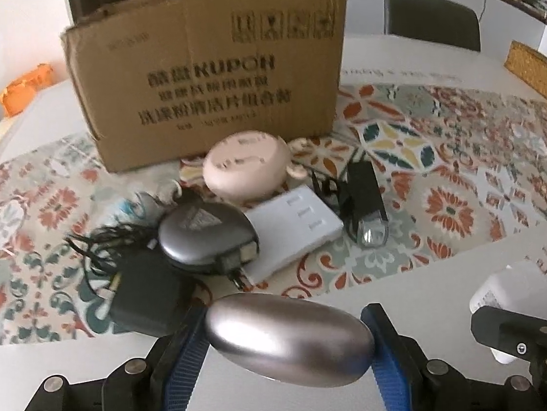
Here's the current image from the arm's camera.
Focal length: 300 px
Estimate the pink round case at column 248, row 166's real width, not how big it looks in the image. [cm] 7.1 cm
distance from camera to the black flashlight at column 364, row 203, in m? 0.209 m
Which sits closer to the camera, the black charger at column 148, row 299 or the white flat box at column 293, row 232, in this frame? the black charger
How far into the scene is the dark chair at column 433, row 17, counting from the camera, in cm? 60.5 cm
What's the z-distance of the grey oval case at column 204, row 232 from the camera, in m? 0.162 m
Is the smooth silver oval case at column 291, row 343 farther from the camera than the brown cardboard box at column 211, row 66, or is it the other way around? the brown cardboard box
